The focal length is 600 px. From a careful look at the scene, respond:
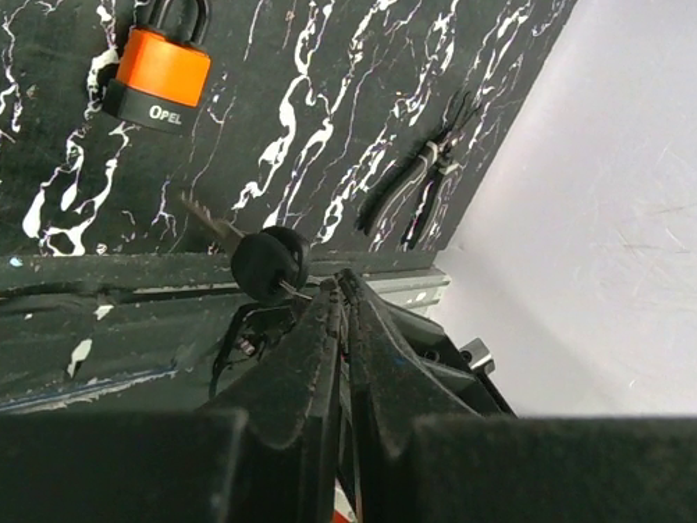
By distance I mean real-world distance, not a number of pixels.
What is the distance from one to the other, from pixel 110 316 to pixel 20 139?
140mm

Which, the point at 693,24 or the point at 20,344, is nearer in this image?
the point at 20,344

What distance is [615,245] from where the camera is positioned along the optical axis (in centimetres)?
66.5

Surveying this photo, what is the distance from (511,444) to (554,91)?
28.64 inches

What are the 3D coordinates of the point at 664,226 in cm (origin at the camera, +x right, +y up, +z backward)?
(33.7, 3.8, -63.6)

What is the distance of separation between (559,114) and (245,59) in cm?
47.0

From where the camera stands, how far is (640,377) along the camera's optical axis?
65.8cm

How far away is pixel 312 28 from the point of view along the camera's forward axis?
1.197ft

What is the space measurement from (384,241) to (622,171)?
0.284 metres

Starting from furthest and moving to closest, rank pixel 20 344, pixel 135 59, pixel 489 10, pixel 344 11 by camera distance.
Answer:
pixel 489 10, pixel 344 11, pixel 20 344, pixel 135 59

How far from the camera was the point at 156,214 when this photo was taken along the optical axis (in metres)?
0.352

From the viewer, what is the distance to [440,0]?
451 mm

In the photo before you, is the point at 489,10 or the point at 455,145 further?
the point at 455,145

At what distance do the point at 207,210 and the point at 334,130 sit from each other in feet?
0.379

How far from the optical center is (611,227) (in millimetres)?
667

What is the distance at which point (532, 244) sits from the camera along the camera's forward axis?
2.356 feet

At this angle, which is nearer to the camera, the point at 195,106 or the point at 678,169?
the point at 195,106

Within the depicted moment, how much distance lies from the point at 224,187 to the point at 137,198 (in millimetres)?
64

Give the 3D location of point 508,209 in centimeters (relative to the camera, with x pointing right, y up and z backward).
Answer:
(19.5, 6.4, -73.1)

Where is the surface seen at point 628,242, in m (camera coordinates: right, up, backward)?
(0.308, 0.021, -0.657)

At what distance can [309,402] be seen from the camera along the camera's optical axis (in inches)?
3.31

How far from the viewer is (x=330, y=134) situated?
0.437 m

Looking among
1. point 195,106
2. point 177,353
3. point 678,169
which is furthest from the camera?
point 678,169
